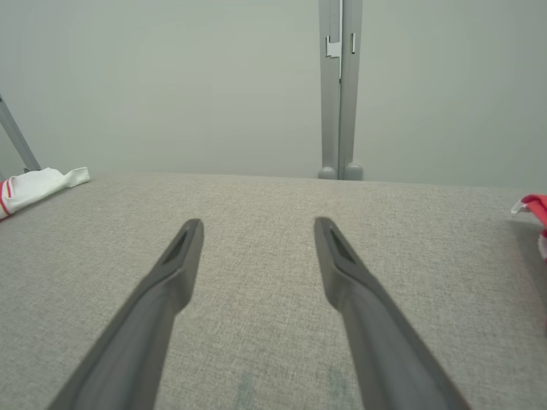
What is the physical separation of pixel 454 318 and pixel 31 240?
14.92 inches

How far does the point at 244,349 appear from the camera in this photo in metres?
0.159

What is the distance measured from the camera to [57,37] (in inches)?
24.27

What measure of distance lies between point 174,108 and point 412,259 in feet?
2.009

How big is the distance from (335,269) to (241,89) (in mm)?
574

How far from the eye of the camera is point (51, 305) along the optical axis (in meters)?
0.198

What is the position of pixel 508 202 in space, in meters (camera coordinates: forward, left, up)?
(0.264, -0.209, 0.002)

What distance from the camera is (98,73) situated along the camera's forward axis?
644mm

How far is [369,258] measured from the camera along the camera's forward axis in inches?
8.37

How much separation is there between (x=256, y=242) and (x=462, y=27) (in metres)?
0.498

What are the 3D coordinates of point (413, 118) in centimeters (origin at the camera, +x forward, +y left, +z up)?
(55.3, -26.3, 16.3)

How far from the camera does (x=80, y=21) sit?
587 mm

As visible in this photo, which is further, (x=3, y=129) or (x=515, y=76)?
(x=3, y=129)

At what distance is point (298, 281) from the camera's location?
19.8cm

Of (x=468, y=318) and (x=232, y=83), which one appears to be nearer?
(x=468, y=318)

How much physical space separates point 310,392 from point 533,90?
1.978ft

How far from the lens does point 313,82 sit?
0.549m

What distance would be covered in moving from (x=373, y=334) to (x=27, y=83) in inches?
40.18

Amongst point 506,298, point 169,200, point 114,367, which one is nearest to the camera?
point 114,367

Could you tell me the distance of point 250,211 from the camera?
0.285 metres

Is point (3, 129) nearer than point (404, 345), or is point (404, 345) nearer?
point (404, 345)

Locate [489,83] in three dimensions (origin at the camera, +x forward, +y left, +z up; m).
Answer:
(0.493, -0.363, 0.204)

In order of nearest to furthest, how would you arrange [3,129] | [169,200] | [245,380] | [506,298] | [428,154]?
[245,380] < [506,298] < [169,200] < [428,154] < [3,129]
